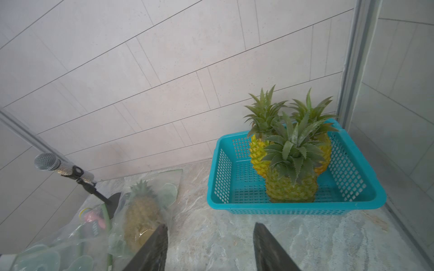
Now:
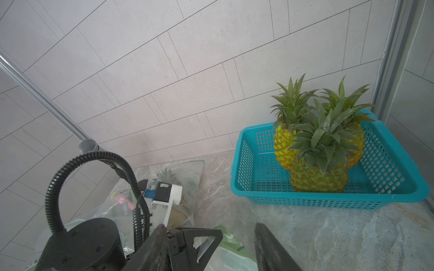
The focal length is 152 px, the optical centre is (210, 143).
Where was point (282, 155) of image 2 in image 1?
[258, 164]
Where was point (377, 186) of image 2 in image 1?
[343, 192]
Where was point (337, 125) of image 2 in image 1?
[304, 137]
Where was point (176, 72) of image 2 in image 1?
[148, 79]
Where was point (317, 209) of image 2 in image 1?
[292, 217]
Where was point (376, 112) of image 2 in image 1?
[340, 120]
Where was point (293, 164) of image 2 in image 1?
[267, 174]
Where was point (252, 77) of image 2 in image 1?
[227, 86]
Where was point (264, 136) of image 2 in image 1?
[241, 144]
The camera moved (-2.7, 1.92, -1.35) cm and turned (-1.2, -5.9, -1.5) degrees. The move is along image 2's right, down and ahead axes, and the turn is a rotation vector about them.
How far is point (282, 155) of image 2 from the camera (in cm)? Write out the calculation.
In image 1: (258, 164)
Lens distortion: small
Without the rotation = (258, 164) rotated by (1.2, 5.9, 1.5) degrees = (275, 163)
Parallax in y = 163 - 155 = 8 px, too small to triangulate
Depth by eye ≈ 45.0 cm
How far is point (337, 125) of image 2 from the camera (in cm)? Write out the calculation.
In image 1: (304, 137)
Lens distortion: small
Without the rotation = (304, 137) rotated by (1.2, 5.9, 1.5) degrees = (327, 136)
Parallax in y = 136 - 125 = 11 px
Pixels from centre = 136 - 143 = -7 px
Depth = (focal length × move down - pixels from centre × move ahead) / parallax = (152 × 1.92 - (-7) × (-1.35)) / 11 = (291.84 - 9.45) / 11 = 282.39 / 11 = 25.7 cm
